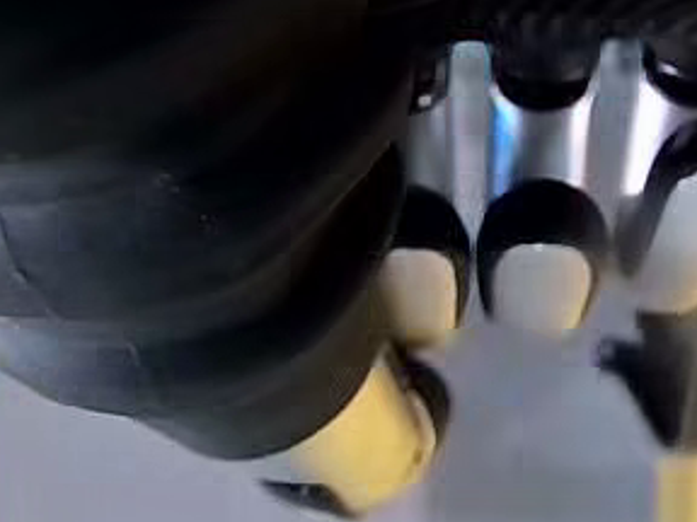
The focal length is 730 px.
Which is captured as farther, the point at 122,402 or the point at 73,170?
the point at 122,402

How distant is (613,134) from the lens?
0.109m

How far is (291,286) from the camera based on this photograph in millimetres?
70

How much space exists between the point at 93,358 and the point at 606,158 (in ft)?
0.262

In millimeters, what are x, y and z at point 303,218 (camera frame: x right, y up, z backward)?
(-4, 3, -62)

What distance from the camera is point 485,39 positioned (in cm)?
9.1

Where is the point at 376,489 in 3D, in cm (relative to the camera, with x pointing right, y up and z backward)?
(0.4, -3.7, -11.4)

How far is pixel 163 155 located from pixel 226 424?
3.4 centimetres

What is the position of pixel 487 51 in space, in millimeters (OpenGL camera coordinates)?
(20, 30, -107)

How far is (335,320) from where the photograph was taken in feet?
0.245

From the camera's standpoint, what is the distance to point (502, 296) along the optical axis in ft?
0.395

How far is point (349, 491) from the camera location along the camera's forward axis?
0.111 metres

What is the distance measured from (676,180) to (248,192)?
0.228ft

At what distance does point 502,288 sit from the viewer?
119 mm

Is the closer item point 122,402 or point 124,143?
point 124,143

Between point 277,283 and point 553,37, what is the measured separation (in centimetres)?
4.7

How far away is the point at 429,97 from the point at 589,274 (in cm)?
3.8

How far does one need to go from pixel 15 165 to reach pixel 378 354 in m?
0.054

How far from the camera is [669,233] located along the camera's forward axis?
10.7 cm

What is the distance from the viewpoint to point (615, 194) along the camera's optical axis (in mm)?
113
